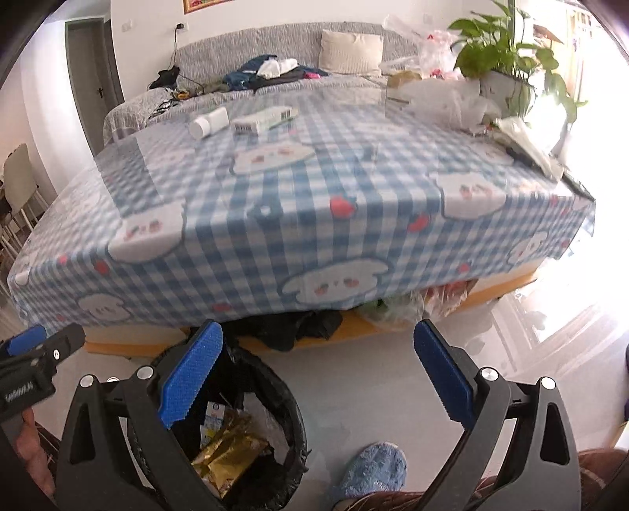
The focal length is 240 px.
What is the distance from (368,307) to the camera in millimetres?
429

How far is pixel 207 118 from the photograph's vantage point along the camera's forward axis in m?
0.329

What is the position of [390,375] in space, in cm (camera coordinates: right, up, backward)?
(16.7, -28.6, -51.6)

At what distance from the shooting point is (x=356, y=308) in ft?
1.464

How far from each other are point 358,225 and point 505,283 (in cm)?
51.5

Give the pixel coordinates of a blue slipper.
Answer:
(374, 468)

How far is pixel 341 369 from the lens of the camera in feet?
1.743

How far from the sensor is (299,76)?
3.563 feet

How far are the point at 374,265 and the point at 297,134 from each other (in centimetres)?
21.6

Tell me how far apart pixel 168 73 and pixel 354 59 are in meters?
1.357

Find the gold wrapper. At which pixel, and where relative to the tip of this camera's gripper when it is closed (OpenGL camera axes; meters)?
(228, 452), offset (-0.148, -0.277, -0.142)

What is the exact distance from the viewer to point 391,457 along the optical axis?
1.158 ft

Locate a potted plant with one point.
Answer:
[499, 75]

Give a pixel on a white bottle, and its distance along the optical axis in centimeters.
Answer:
[210,122], 33.5 centimeters

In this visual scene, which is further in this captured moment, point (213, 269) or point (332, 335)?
point (332, 335)

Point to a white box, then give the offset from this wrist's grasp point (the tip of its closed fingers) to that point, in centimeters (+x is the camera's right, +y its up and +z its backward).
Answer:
(263, 118), offset (-8.9, 24.9, -19.5)

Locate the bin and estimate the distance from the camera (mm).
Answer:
(293, 425), 249 mm

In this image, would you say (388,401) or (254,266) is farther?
(388,401)

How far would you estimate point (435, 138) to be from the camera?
0.317 meters

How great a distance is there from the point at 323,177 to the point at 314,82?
3.695 feet

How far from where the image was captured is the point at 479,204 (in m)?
0.218

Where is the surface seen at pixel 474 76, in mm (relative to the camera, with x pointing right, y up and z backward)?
(342, 398, -343)

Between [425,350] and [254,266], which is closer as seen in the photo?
[425,350]
